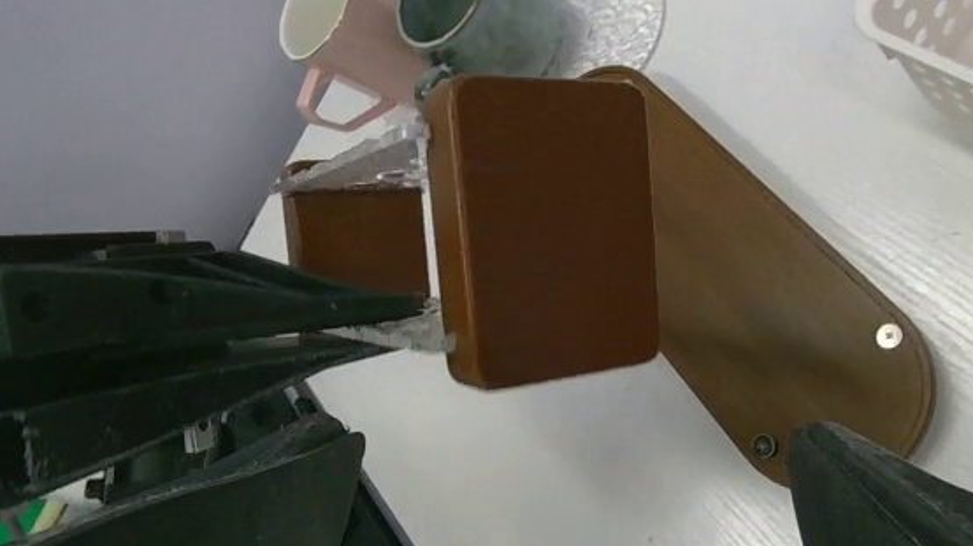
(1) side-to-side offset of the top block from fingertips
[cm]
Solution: The arm's lateral step to align the jaws with the top block is 0.8 cm to the left.
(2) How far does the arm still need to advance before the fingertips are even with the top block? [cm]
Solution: Counting only the direction the gripper points, the top block is ahead of the jaw tips by 6.2 cm.
